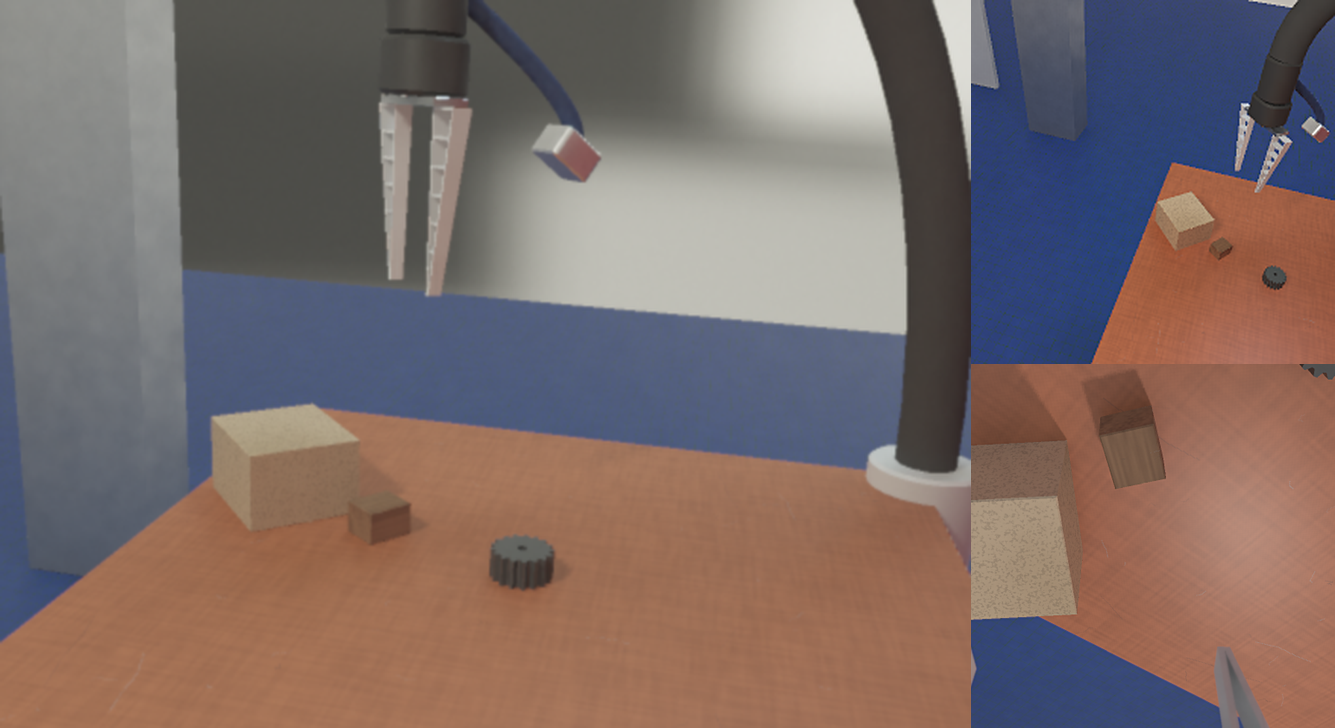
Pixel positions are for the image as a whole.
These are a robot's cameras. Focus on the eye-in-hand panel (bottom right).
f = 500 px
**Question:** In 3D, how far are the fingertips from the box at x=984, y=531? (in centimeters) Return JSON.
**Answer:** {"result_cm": 13.9}

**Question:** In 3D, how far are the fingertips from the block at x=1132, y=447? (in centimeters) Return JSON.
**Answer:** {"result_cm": 15.0}

